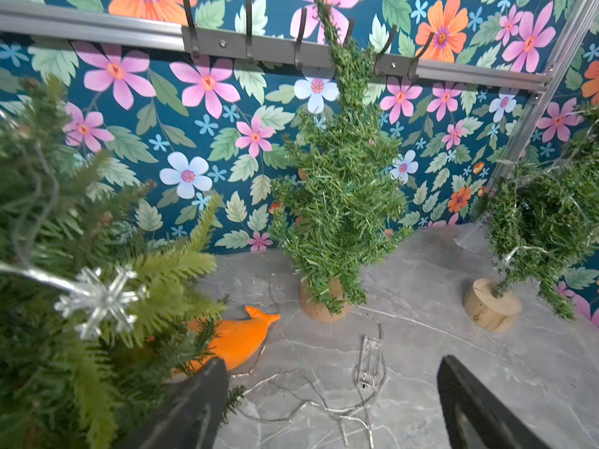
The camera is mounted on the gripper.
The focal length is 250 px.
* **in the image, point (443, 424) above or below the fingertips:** below
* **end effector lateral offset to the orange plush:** 151 millimeters left
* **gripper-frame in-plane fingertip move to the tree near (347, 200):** 13 millimeters right, 26 millimeters down
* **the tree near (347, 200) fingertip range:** 231 millimeters
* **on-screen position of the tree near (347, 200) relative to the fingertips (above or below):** above
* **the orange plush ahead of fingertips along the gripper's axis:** 207 millimeters
